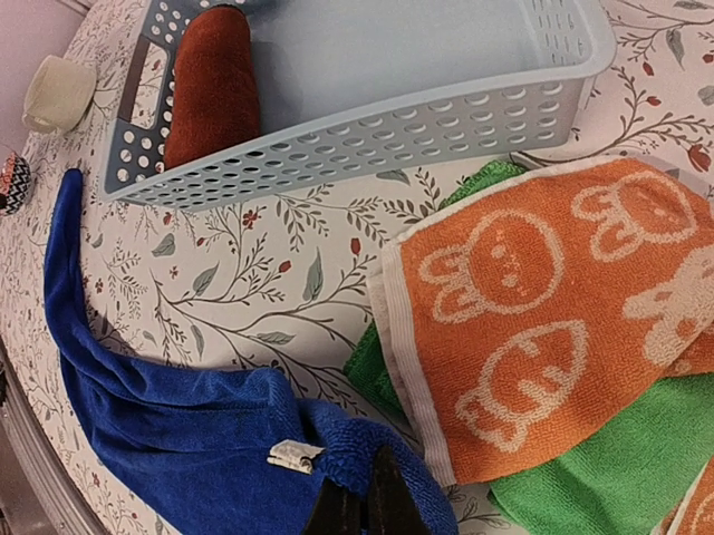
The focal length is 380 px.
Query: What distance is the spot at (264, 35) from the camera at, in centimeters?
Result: About 27.8 centimeters.
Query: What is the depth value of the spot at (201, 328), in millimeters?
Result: About 264 millimeters.
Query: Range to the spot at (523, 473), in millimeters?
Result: About 135 millimeters.
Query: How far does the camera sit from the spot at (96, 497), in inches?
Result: About 12.4 inches.
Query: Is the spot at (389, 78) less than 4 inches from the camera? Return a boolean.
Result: False
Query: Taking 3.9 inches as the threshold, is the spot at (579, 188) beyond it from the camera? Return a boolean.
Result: True
